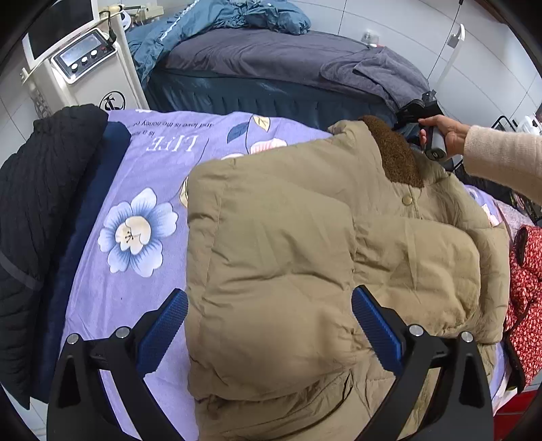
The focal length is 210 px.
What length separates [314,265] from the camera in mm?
174

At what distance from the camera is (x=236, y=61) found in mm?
606

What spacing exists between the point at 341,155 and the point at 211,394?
0.334 meters

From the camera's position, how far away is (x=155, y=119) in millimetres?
347

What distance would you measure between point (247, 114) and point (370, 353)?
1.426 ft

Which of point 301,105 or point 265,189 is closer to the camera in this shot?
point 265,189

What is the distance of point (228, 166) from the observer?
0.215 metres

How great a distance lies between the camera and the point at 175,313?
92mm

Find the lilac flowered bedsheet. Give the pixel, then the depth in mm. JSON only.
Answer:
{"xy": [142, 163], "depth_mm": 300}

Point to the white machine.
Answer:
(88, 85)

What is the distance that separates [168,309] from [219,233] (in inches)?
4.35

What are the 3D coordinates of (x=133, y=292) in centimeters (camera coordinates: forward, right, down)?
(22.0, -18.1, 8.7)

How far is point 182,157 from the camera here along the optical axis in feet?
1.026

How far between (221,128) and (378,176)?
0.285m

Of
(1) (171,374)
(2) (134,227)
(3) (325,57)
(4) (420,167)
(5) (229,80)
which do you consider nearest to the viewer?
(1) (171,374)

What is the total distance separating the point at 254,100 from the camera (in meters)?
0.732

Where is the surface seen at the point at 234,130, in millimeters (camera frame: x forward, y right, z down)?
(347, -67, -174)

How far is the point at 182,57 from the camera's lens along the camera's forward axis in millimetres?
642

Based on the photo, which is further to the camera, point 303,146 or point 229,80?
point 229,80
